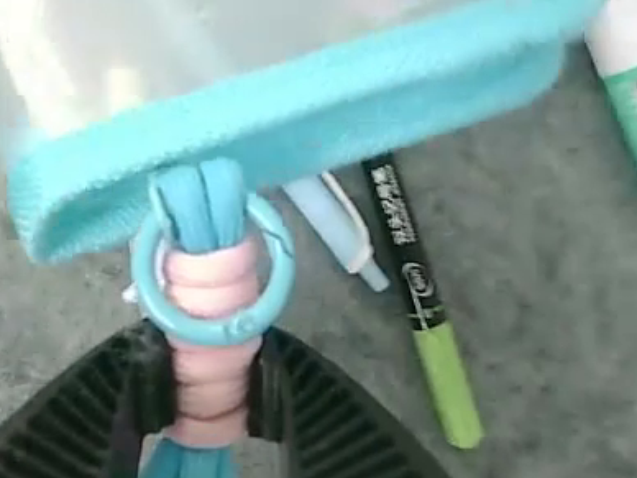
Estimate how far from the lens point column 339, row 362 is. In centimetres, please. Looks like 23.5 centimetres.
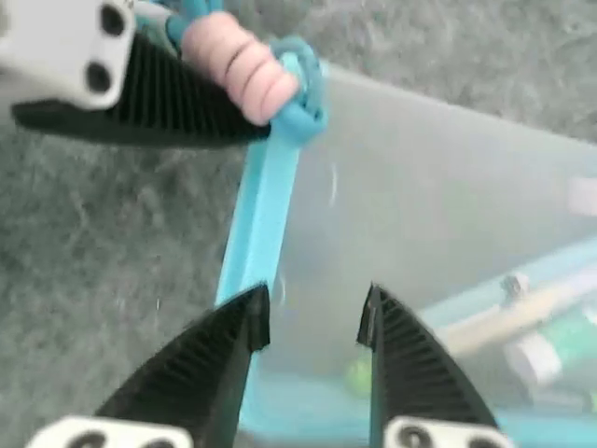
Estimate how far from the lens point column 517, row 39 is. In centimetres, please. Looks like 19.4 centimetres.
